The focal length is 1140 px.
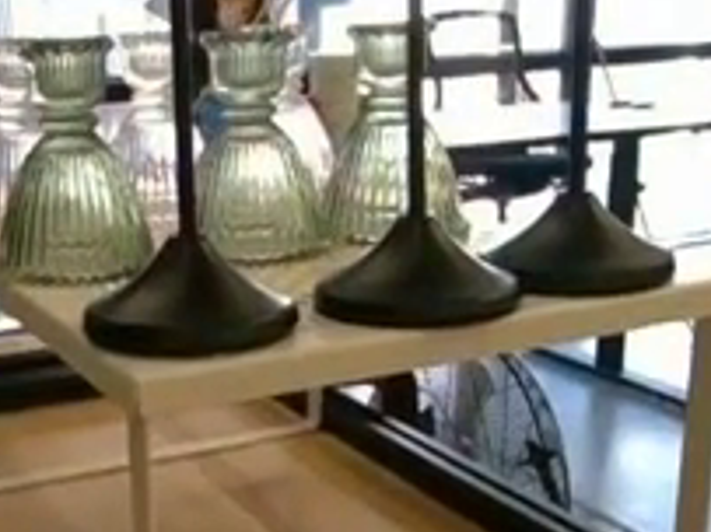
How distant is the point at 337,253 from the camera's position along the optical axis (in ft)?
1.596

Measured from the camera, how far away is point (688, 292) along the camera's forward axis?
1.375ft

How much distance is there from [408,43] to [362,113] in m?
0.037

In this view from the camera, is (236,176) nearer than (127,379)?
No

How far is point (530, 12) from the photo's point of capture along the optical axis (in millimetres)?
4313

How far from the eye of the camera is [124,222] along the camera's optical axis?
1.461ft

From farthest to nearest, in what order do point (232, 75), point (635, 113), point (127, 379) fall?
point (635, 113)
point (232, 75)
point (127, 379)

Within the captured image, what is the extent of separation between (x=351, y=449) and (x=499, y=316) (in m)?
0.318

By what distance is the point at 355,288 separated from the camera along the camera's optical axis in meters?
0.375

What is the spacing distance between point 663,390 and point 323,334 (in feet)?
10.433

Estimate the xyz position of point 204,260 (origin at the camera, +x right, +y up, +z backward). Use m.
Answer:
(-0.048, 0.001, -0.356)

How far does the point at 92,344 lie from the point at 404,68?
0.695ft

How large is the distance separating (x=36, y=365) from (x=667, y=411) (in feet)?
8.781

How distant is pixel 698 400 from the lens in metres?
0.449

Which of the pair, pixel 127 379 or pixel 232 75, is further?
pixel 232 75

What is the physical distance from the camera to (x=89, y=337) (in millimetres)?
355

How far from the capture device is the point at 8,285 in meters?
0.438

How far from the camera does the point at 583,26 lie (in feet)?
14.318

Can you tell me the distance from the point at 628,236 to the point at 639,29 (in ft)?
14.650

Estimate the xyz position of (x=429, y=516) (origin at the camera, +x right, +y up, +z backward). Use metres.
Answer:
(0.037, -0.131, -0.595)

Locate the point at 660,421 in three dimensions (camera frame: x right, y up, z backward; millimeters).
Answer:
(788, -421, -3148)

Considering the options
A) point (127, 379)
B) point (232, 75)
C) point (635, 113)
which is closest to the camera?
point (127, 379)
